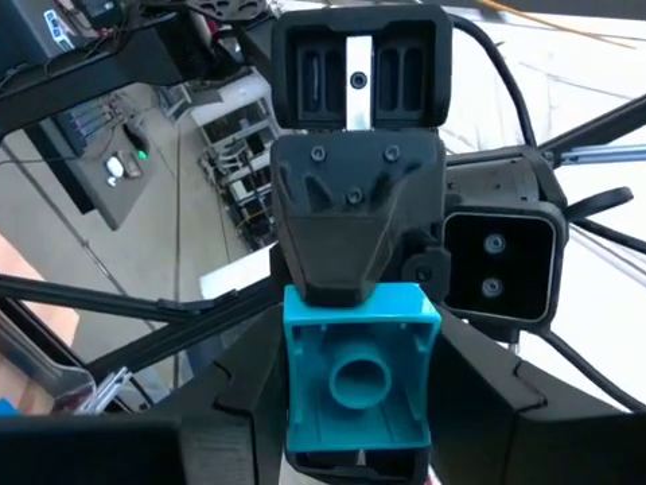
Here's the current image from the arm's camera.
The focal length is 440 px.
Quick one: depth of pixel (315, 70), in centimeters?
The camera is 15.8 centimeters from pixel (315, 70).
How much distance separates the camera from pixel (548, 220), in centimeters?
The camera is 16.6 centimeters from pixel (548, 220).
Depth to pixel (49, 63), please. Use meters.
The camera is 0.414 meters from pixel (49, 63).
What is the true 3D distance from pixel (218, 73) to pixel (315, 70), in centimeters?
30.8 centimeters or so.
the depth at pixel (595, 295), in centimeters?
It's roughly 289.4 centimeters from the lens.
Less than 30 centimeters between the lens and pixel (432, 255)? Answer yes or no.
Yes.
